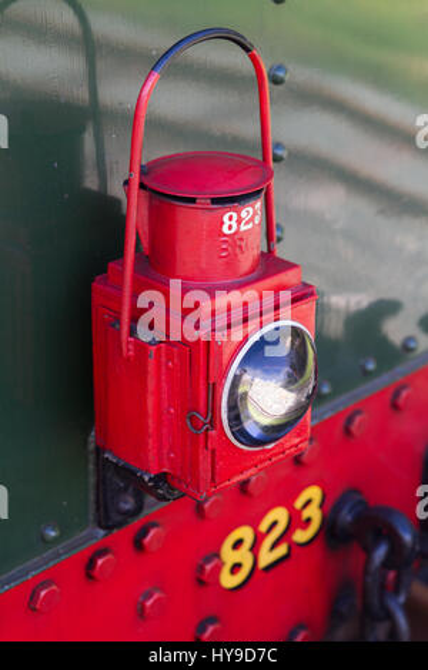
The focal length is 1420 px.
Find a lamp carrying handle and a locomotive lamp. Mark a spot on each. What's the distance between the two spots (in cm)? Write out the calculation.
Lamp carrying handle: pixel (137, 154), depth ≈ 114.1 cm
Locomotive lamp: pixel (213, 349), depth ≈ 116.3 cm
Offset across the image ≈ 16.9 cm
Depth offset = 116.3 − 114.1 = 2.2 cm
Total distance = √(offset across the image² + depth offset²) = √(16.9² + 2.2²) = 17.0 cm
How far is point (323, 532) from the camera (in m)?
1.645
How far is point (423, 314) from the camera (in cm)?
167.2
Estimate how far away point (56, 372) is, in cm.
126.2
